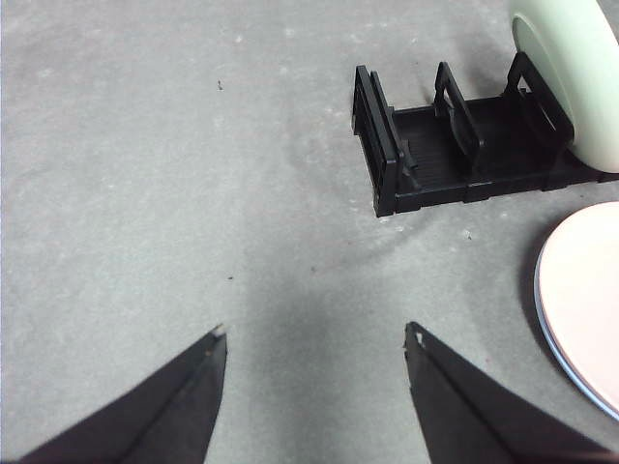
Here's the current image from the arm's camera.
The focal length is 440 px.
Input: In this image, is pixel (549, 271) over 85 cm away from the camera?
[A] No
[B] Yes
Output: A
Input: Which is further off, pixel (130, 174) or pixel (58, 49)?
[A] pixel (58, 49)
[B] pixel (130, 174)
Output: A
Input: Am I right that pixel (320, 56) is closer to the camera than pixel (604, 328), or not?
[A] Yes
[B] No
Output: B
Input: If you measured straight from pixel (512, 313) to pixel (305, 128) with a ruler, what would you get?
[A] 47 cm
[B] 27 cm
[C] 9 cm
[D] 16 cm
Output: B
